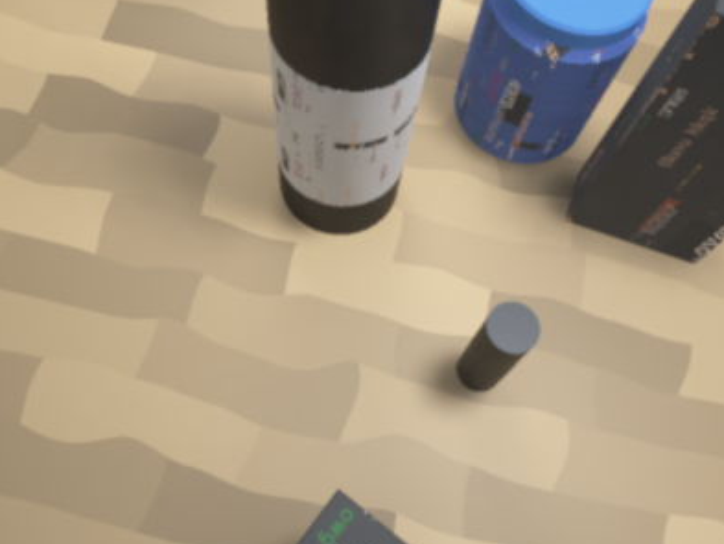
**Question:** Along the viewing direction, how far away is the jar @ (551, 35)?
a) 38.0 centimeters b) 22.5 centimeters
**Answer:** a)

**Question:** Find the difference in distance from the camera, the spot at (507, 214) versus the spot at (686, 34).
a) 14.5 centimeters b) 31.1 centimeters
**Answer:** a)

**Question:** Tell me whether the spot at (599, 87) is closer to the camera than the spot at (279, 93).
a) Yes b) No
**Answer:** b)

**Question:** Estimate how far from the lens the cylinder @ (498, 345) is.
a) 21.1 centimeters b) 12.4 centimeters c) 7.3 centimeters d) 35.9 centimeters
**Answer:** d)

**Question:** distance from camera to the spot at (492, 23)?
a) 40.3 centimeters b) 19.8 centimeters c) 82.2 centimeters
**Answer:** a)

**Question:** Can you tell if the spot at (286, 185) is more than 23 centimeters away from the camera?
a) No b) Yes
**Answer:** b)

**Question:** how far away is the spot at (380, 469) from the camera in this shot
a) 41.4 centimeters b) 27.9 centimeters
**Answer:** a)

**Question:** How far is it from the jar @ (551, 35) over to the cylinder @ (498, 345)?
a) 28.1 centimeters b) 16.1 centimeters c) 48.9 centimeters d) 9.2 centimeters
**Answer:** b)

